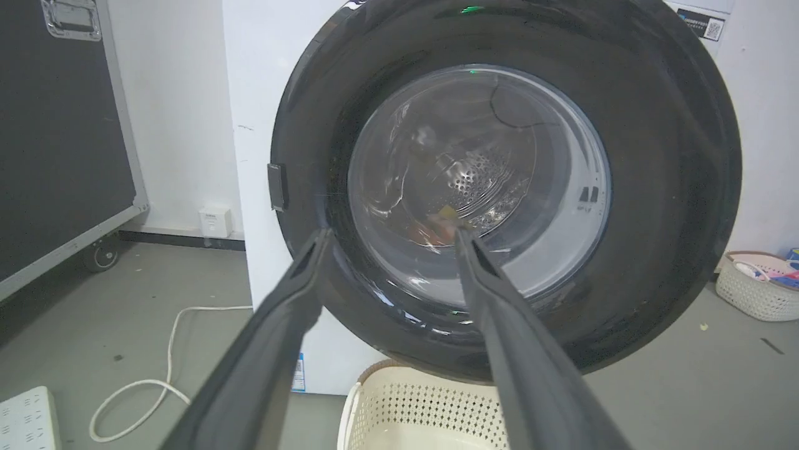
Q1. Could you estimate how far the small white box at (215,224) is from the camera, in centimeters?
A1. 106.0 centimeters

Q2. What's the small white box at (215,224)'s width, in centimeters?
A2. 11.0 centimeters

